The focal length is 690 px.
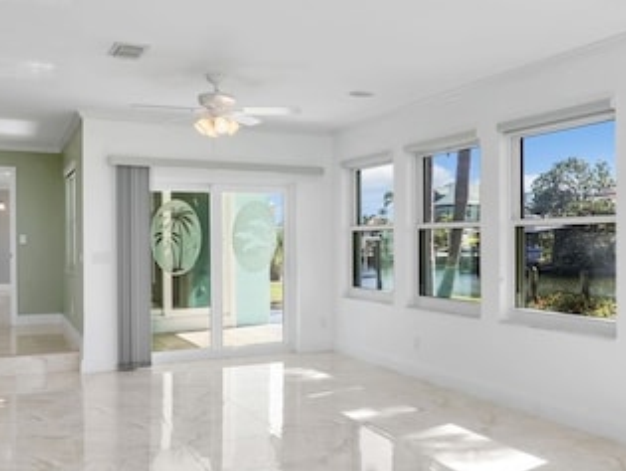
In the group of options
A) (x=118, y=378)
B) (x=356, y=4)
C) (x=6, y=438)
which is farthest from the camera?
(x=118, y=378)

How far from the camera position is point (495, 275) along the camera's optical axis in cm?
543

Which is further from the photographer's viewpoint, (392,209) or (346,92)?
(392,209)

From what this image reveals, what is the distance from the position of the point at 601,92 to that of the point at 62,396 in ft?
15.6

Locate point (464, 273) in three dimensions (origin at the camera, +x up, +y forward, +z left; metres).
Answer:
(-0.34, 6.06, -1.34)

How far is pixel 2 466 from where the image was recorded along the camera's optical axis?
13.2 feet

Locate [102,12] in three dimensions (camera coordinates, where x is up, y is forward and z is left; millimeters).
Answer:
(1228, 3879, 1161)

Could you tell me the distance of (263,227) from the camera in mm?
7840

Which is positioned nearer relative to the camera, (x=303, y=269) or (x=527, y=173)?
(x=527, y=173)

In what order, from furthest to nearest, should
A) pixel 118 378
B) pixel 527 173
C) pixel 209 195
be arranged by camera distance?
pixel 209 195, pixel 118 378, pixel 527 173

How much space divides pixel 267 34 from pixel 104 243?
3386 mm

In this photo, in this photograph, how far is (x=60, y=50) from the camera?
4629 millimetres

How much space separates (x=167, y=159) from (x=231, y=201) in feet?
3.13

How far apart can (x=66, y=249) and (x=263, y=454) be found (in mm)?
5740

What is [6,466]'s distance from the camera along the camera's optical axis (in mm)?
4016

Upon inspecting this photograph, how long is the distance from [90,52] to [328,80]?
1787 mm

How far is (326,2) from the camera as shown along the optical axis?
371 cm

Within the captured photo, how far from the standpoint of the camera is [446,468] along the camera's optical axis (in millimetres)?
3862

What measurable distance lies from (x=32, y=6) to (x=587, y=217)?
372cm

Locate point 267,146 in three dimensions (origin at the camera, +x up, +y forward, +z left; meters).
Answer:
(0.98, 7.63, 0.50)

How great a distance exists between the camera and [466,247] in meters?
6.04

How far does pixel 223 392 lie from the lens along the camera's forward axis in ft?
19.2

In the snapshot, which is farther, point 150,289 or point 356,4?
point 150,289
